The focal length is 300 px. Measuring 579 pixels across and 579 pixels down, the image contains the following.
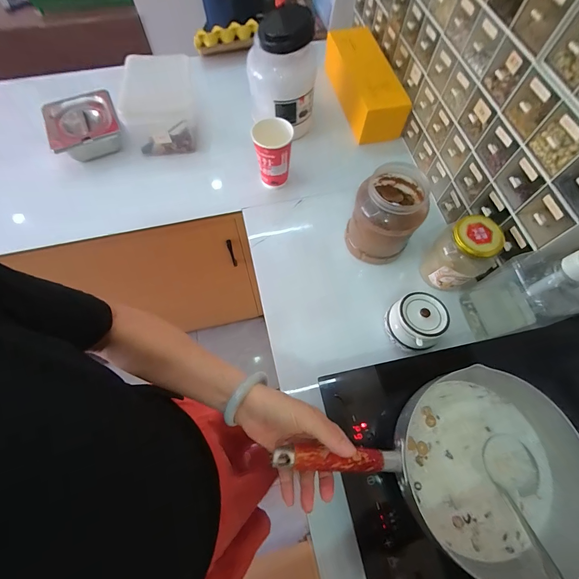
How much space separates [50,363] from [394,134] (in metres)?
0.894

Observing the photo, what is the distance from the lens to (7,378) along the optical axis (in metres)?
0.405

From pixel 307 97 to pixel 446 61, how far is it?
11.70 inches

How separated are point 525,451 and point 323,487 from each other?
297 mm

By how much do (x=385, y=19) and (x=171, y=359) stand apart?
3.309ft

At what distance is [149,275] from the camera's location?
2.821 ft

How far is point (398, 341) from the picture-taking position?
547 mm

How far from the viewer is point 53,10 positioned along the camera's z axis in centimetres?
174.5

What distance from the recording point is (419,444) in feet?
1.348

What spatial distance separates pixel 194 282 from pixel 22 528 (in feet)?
2.102

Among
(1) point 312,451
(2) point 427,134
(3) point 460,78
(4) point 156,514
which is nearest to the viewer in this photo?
(1) point 312,451

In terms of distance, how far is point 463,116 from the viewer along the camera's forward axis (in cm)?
59.8

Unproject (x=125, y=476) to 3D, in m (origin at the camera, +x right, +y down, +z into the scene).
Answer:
(-0.248, 0.282, 0.458)

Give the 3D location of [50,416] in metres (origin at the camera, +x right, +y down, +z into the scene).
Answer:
(-0.346, 0.183, 0.437)

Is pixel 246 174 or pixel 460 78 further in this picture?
pixel 246 174

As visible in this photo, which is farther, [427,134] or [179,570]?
[427,134]

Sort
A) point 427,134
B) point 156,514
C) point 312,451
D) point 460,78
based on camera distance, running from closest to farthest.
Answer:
point 312,451, point 156,514, point 460,78, point 427,134

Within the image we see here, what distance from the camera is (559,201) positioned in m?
0.452

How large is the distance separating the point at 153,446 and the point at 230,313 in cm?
64.7

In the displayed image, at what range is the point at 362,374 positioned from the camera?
47.8 centimetres

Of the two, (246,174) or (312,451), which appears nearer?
(312,451)

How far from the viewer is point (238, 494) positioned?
0.477 metres

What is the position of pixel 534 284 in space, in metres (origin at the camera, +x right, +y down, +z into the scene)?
(0.394, -0.009, 0.487)
